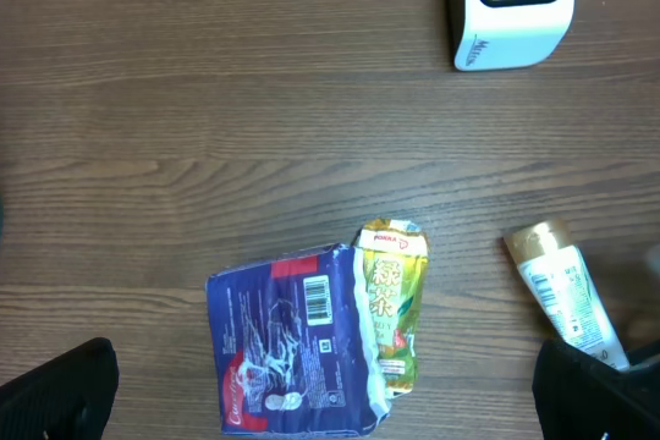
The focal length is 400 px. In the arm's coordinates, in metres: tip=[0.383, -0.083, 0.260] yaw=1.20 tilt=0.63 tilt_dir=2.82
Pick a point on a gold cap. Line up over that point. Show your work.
Gold cap: at (538, 240)
Spot straight below the gripper: (324, 315)
Offset right in the picture ~ 0.169 m
Offset up in the picture ~ 0.058 m
Picture right, in the arm's axes = (cos(yaw), sin(yaw)) = (cos(1.20), sin(1.20)) = (0.362, 0.932)
Picture up, in the arm's axes = (-sin(yaw), cos(yaw)) = (-0.932, 0.362)
Move = offset right * picture right + offset up * picture up = 0.169 * (0.362, 0.932) + 0.058 * (-0.932, 0.362) = (0.007, 0.179) m
Target = tip + move = (0.383, -0.083) + (0.007, 0.179) = (0.390, 0.096) m
Length of the move = sqrt(0.007**2 + 0.179**2) = 0.179 m
Lined up already (within 0.02 m)? 0.179 >= 0.02, so no
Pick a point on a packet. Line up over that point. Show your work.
Packet: at (391, 242)
Spot straight below the gripper: (324, 315)
Offset right in the picture ~ 0.053 m
Offset up in the picture ~ 0.056 m
Picture right, in the arm's axes = (cos(yaw), sin(yaw)) = (cos(1.20), sin(1.20)) = (0.362, 0.932)
Picture up, in the arm's axes = (-sin(yaw), cos(yaw)) = (-0.932, 0.362)
Move = offset right * picture right + offset up * picture up = 0.053 * (0.362, 0.932) + 0.056 * (-0.932, 0.362) = (-0.033, 0.070) m
Target = tip + move = (0.383, -0.083) + (-0.033, 0.070) = (0.350, -0.013) m
Length of the move = sqrt((-0.033)**2 + 0.070**2) = 0.077 m
Lined up already (within 0.02 m)? 0.077 >= 0.02, so no
